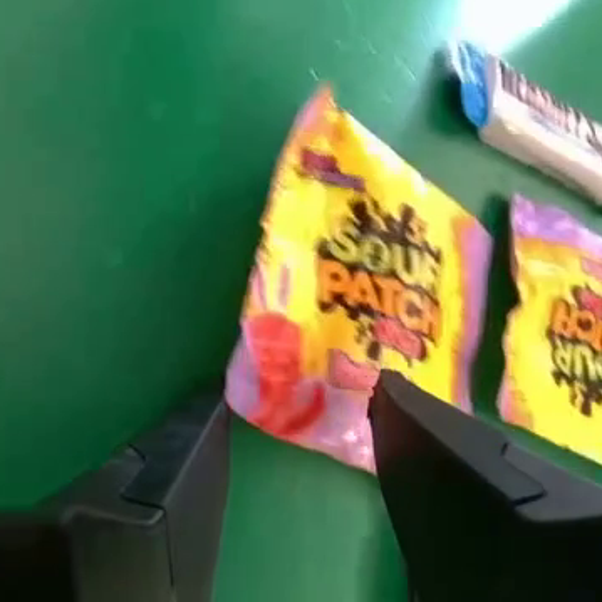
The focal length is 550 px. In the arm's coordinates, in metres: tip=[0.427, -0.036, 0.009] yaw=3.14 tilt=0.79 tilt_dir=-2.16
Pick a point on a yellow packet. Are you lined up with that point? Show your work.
Yellow packet: at (587, 294)
Where the gripper would land if it went straight down: (308, 394)
Gap right in the image: about 0.105 m
Gap up in the image: about 0.035 m
Image right, in the arm's axes = (cos(yaw), sin(yaw)) = (cos(3.14), sin(3.14)) = (-1.000, 0.002)
Image up, in the arm's axes = (-sin(yaw), cos(yaw)) = (-0.002, -1.000)
Move = gap right * image right + gap up * image up = 0.105 * (-1.000, 0.002) + 0.035 * (-0.002, -1.000) = (-0.105, -0.035) m
New position = tip + move = (0.427, -0.036) + (-0.105, -0.035) = (0.322, -0.071) m
Length of the move = sqrt((-0.105)^2 + (-0.035)^2) = 0.111 m
Lined up (within 0.02 m)? 0.111 >= 0.02, so no
